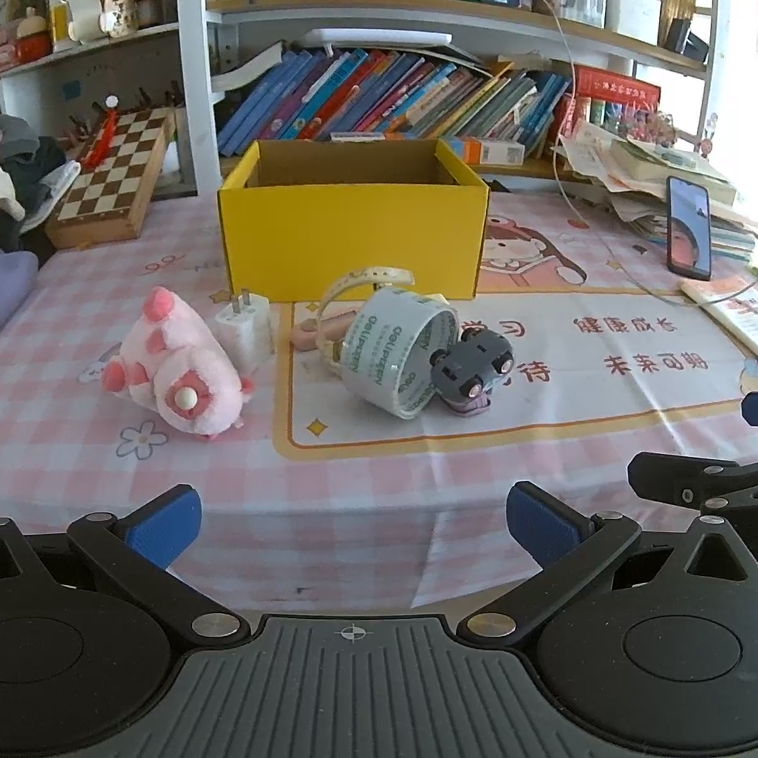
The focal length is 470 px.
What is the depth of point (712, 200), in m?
0.545
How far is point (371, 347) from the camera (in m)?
0.288
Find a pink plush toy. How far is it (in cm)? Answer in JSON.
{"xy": [184, 368], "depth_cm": 28.0}
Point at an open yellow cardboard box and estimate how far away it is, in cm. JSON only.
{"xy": [354, 236], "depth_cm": 40.7}
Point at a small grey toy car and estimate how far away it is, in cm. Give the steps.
Position in the image: (471, 365)
Edge pixels: (440, 400), (504, 336)
Apparent span = √((504 - 440)² + (400 - 336)²) = 91 px
Physical span ≈ 6.4 cm
Distance = focal length · physical span / apparent span = 470 · 6.4 / 91 = 33.1 cm
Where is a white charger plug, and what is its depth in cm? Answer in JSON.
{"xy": [244, 327], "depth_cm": 33.9}
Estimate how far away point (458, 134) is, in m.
0.750
